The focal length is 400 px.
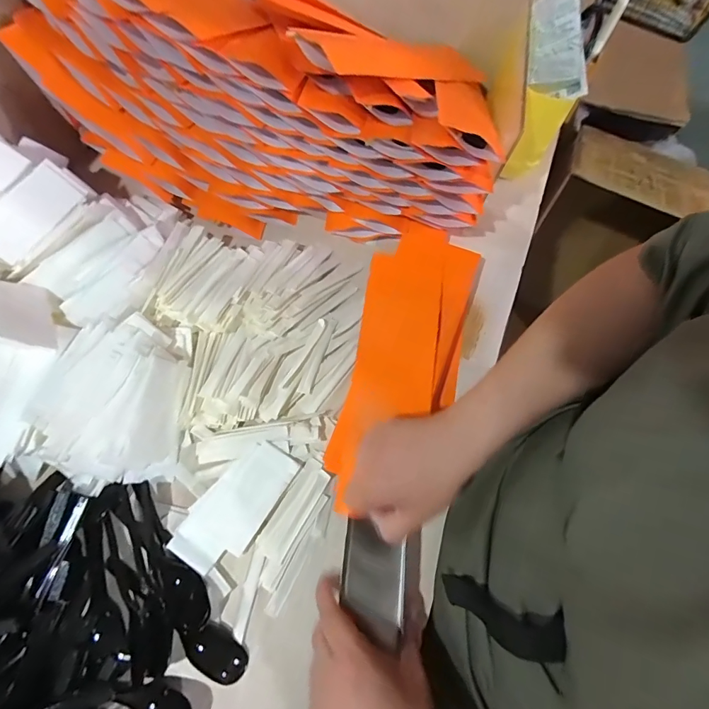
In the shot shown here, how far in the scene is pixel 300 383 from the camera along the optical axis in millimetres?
423

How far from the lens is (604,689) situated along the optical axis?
0.191 m

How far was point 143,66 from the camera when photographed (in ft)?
1.372

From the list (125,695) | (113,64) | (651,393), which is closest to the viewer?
(651,393)

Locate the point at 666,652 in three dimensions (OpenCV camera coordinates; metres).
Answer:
(0.134, 0.128, 0.174)

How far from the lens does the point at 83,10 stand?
393 millimetres

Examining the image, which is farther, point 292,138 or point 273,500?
point 292,138

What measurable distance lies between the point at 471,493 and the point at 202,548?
0.249 meters

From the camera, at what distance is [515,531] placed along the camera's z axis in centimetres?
30.3

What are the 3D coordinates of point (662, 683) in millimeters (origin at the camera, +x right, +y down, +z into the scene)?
(131, 140, 172)

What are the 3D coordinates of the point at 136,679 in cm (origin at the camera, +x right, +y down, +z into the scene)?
(-18.2, 27.2, 33.8)

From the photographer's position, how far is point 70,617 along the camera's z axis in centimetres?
35.0

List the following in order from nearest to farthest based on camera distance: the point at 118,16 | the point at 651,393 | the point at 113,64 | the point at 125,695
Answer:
the point at 651,393 < the point at 125,695 < the point at 118,16 < the point at 113,64

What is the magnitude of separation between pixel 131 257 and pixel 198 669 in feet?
1.282

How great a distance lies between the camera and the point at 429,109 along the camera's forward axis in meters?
0.424

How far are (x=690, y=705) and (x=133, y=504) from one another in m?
0.413

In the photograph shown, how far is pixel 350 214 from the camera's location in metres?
0.482

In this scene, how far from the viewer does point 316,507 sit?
38.5 centimetres

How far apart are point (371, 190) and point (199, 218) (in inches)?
8.42

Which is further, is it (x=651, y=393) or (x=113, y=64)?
(x=113, y=64)

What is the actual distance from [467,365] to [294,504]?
233 mm

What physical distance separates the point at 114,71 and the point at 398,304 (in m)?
0.393

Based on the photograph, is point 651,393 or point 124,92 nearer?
point 651,393
